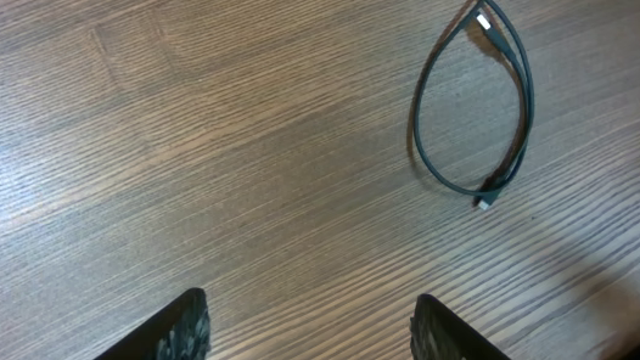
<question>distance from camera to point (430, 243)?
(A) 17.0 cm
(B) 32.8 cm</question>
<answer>(B) 32.8 cm</answer>
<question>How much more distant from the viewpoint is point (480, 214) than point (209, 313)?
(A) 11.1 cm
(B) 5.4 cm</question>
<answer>(B) 5.4 cm</answer>
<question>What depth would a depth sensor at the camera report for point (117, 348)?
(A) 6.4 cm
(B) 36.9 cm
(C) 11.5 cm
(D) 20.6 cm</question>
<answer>(A) 6.4 cm</answer>
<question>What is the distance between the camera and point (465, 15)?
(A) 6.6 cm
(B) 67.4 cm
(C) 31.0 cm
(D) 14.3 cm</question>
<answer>(C) 31.0 cm</answer>
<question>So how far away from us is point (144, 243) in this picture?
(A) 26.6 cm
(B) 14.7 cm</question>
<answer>(A) 26.6 cm</answer>
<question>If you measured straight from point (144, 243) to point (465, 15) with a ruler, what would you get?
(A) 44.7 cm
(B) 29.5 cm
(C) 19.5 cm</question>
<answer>(B) 29.5 cm</answer>
